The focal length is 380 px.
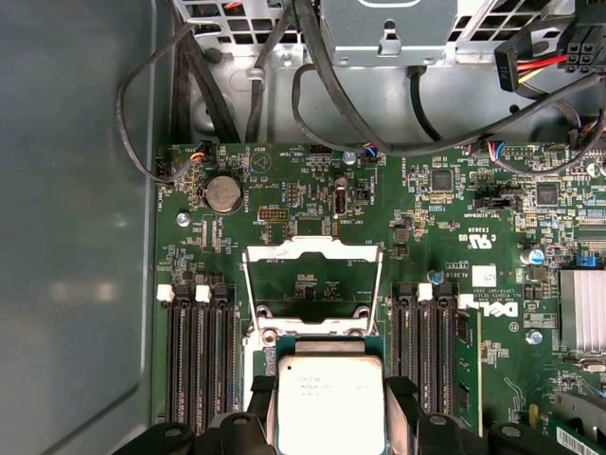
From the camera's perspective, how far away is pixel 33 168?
4.95 inches

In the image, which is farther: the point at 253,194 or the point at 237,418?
the point at 253,194

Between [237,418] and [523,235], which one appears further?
[523,235]

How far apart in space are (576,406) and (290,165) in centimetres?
18.0

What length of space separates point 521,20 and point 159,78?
0.204 metres

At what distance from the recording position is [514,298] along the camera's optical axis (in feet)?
0.670

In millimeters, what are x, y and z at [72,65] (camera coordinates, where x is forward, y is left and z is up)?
(145, 90, 65)

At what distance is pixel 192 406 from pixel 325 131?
6.91 inches

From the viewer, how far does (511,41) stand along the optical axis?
0.172 metres

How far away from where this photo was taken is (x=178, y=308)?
206mm

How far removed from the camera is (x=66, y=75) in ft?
0.464

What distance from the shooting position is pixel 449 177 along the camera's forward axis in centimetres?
20.9

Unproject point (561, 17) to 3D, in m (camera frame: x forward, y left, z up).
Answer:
(0.194, -0.135, 0.112)

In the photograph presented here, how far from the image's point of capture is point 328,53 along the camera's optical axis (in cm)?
14.3

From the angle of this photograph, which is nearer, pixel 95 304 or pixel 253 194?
pixel 95 304

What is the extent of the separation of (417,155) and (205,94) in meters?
0.130

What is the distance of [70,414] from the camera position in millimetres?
145

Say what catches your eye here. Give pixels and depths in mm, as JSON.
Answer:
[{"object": "motherboard", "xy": [454, 237], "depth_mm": 207}, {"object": "cpu cover", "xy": [313, 244], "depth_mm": 158}]
